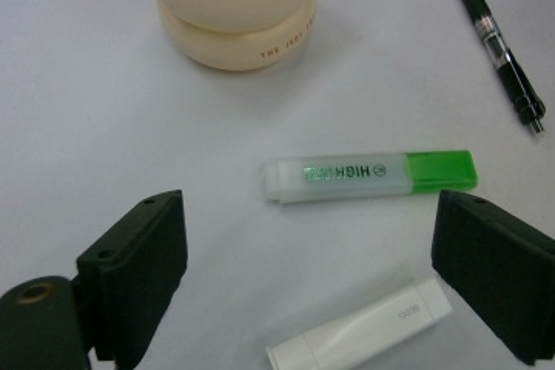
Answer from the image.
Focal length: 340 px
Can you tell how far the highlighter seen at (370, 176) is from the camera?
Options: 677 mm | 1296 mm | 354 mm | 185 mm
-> 185 mm
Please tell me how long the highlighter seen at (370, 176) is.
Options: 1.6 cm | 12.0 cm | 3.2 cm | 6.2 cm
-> 12.0 cm
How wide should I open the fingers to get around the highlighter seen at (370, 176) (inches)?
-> 0.9 in
